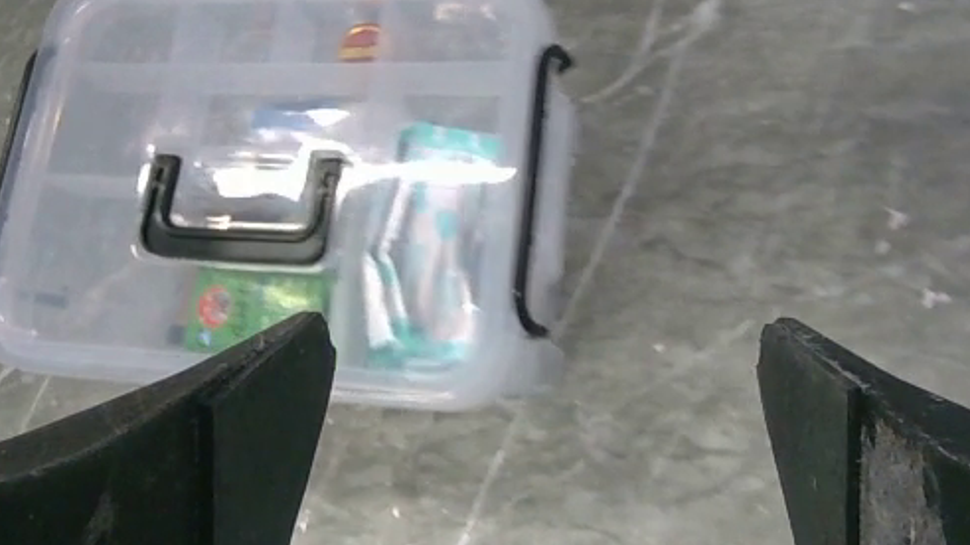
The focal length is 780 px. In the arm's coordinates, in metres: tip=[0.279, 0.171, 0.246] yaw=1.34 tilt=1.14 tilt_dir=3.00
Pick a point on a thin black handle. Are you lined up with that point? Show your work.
Thin black handle: pixel (224, 245)
Going straight down, the gripper lands at: (662, 393)
Error right in the picture ≈ -0.148 m
Error up in the picture ≈ 0.046 m
Picture right, in the arm's axes = (cos(yaw), sin(yaw)) = (cos(1.34), sin(1.34)) = (0.229, 0.973)
Picture up, in the arm's axes = (-sin(yaw), cos(yaw)) = (-0.973, 0.229)
Move = error right * picture right + error up * picture up = -0.148 * (0.229, 0.973) + 0.046 * (-0.973, 0.229) = (-0.079, -0.133) m
Goal = tip + move = (0.279, 0.171) + (-0.079, -0.133) = (0.200, 0.038) m
Distance to move = sqrt((-0.079)^2 + (-0.133)^2) = 0.155 m
Lined up (within 0.02 m)? 0.155 >= 0.02, so no
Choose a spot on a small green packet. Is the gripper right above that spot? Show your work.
Small green packet: pixel (236, 305)
Going straight down, the gripper lands at: (662, 393)
Error right in the picture ≈ -0.145 m
Error up in the picture ≈ 0.026 m
Picture right, in the arm's axes = (cos(yaw), sin(yaw)) = (cos(1.34), sin(1.34)) = (0.229, 0.973)
Picture up, in the arm's axes = (-sin(yaw), cos(yaw)) = (-0.973, 0.229)
Move = error right * picture right + error up * picture up = -0.145 * (0.229, 0.973) + 0.026 * (-0.973, 0.229) = (-0.059, -0.135) m
Goal = tip + move = (0.279, 0.171) + (-0.059, -0.135) = (0.220, 0.036) m
Distance to move = sqrt((-0.059)^2 + (-0.135)^2) = 0.147 m
Lined up (within 0.02 m)? 0.147 >= 0.02, so no
